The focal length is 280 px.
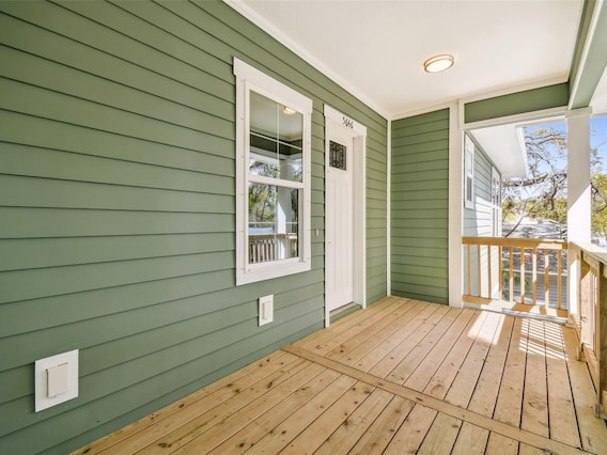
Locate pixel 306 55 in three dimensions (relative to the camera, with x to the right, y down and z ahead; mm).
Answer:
(17, -1665, 2744)

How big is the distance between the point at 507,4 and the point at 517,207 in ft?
16.6

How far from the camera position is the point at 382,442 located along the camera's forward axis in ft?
4.84

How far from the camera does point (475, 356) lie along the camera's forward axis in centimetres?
248

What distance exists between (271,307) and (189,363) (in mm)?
773

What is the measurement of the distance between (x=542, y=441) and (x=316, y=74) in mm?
3207

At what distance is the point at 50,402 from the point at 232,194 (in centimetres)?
145

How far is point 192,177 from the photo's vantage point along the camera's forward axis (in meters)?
1.79

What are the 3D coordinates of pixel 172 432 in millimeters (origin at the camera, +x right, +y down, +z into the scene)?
(-706, 1097, 1490)

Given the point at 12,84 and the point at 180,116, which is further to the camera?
the point at 180,116

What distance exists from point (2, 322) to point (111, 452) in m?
0.80

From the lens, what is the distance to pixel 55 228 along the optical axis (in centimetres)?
125

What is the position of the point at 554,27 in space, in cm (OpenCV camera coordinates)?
(206, -165, 246)

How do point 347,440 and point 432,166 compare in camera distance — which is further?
point 432,166

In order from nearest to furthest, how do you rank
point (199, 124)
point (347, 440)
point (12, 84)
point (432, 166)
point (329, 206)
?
point (12, 84) → point (347, 440) → point (199, 124) → point (329, 206) → point (432, 166)

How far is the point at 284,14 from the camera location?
2231 mm

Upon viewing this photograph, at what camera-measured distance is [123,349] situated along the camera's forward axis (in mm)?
1491

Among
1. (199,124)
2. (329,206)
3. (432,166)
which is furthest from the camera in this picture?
(432,166)

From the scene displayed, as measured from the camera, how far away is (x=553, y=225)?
213 inches

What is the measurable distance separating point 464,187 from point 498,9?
2.37m

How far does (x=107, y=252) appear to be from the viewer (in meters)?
1.42

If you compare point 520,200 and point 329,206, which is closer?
point 329,206

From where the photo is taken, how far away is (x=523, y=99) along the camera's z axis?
3.48 metres
